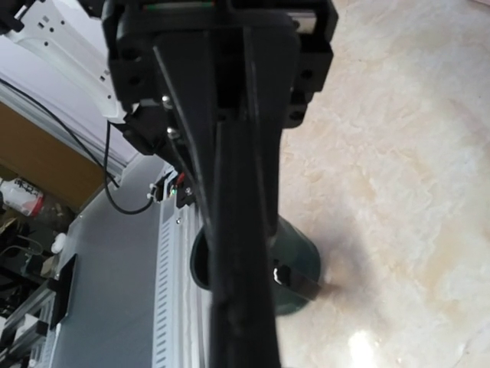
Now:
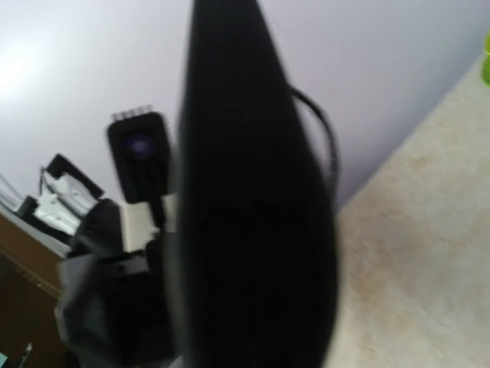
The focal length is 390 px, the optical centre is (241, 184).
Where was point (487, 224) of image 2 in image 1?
[402, 46]
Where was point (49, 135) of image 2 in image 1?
out of view
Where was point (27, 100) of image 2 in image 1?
out of view
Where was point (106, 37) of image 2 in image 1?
out of view
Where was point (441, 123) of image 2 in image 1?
out of view
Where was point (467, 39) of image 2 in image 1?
out of view
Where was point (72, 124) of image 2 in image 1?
out of view
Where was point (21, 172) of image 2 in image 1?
out of view
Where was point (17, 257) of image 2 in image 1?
out of view
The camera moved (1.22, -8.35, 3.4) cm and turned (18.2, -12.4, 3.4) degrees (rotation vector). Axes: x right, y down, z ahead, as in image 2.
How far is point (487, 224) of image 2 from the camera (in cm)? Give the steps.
Match in image 1: (402, 46)
Lens distortion: too large to triangulate
Depth by eye ≈ 37.1 cm
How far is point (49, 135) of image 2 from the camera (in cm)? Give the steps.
Match in image 1: out of view, so can't triangulate
Depth by eye ≈ 70.7 cm
